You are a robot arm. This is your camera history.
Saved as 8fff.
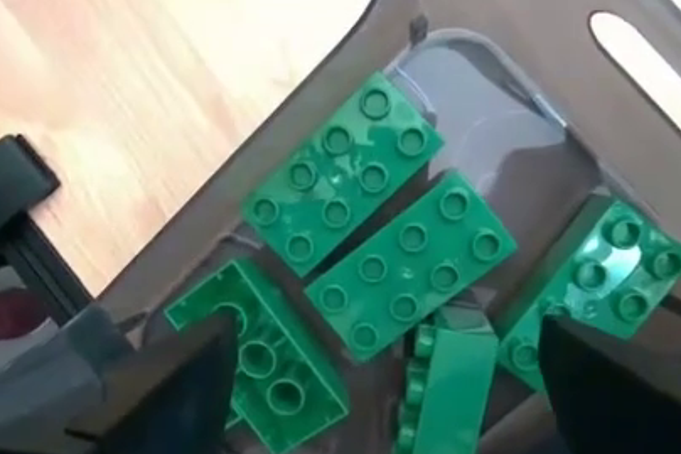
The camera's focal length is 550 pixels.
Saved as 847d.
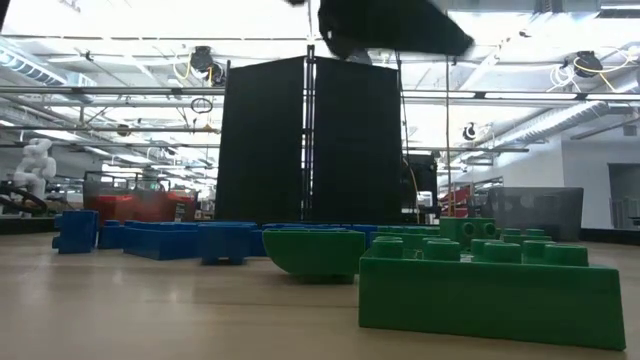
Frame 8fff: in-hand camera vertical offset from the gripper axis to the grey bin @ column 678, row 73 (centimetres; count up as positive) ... 4.3
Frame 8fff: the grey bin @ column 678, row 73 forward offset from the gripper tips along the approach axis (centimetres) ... 9.1
